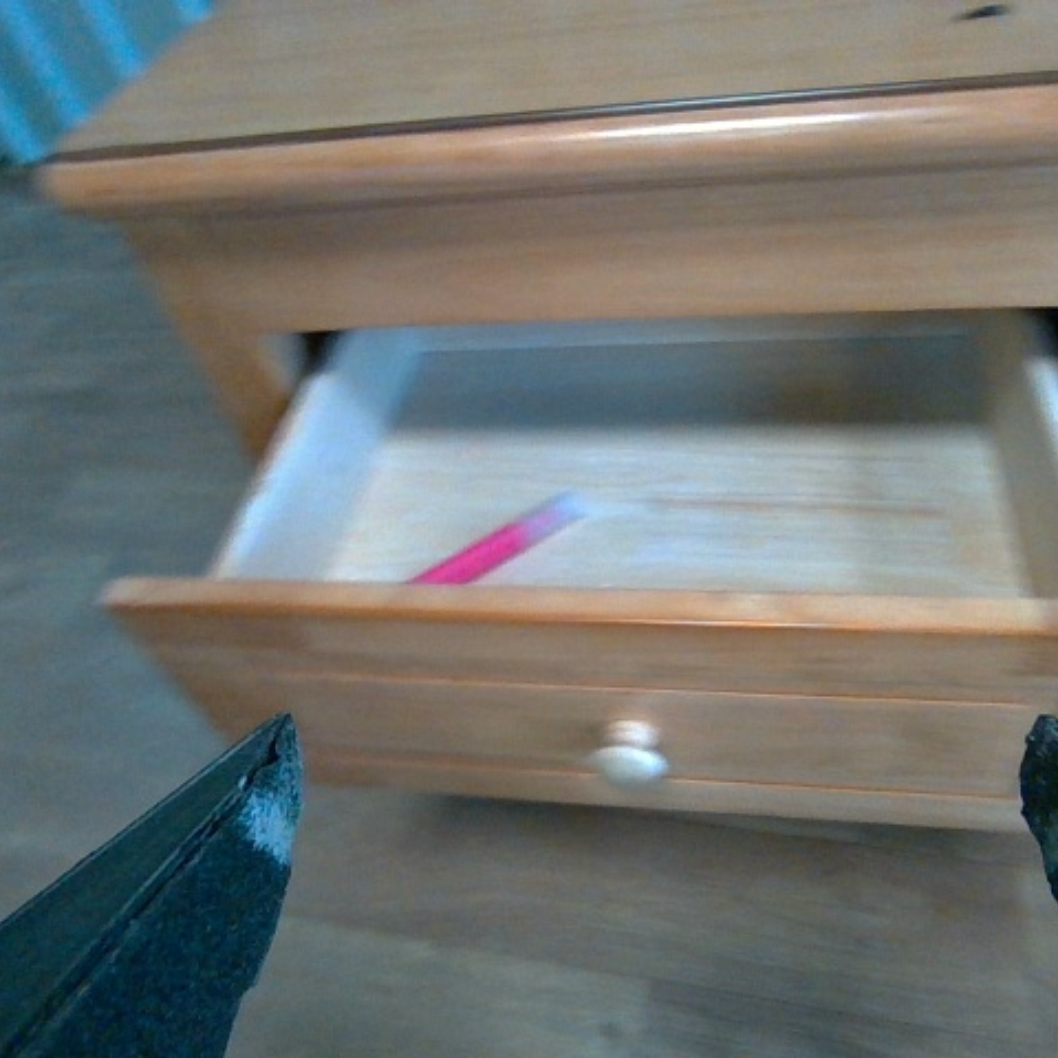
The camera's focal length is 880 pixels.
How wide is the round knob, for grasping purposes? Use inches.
About 1.0 inches.
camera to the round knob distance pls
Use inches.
Around 12.7 inches.
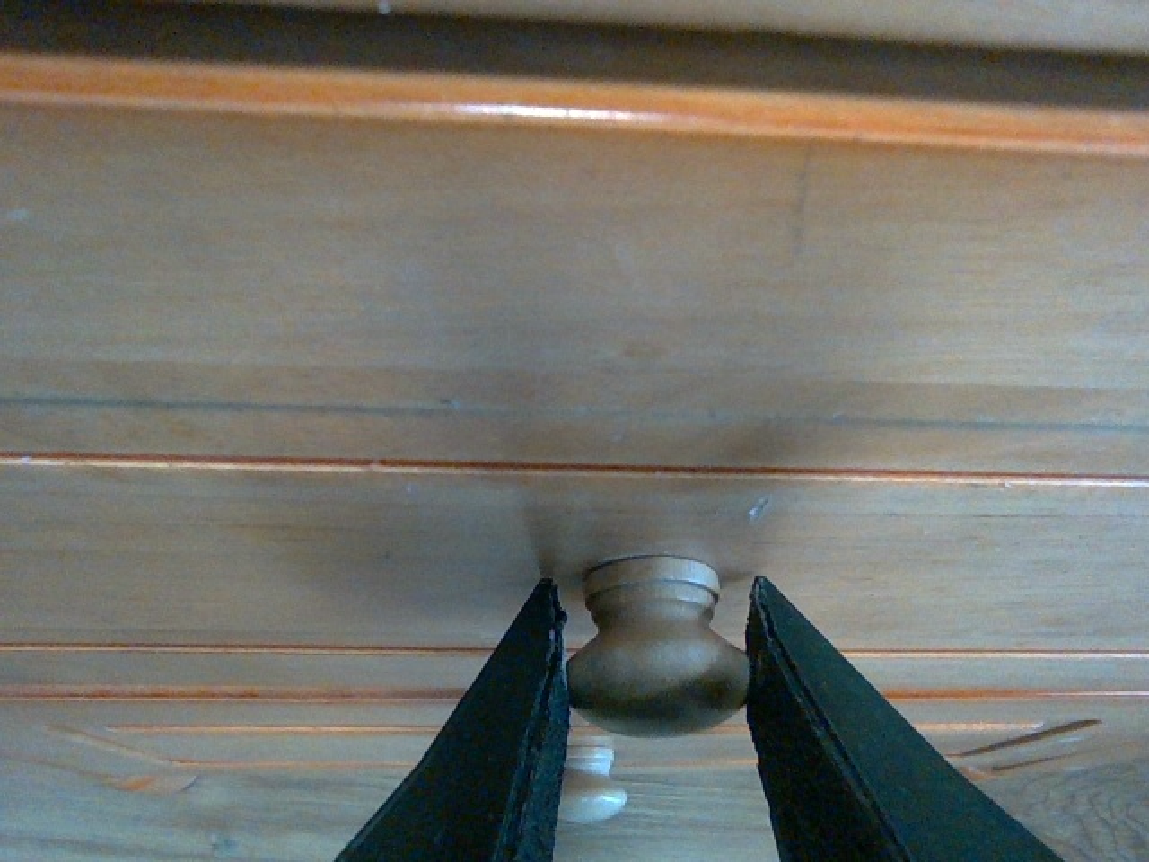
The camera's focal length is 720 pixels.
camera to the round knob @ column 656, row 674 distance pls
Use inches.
Around 3.3 inches.
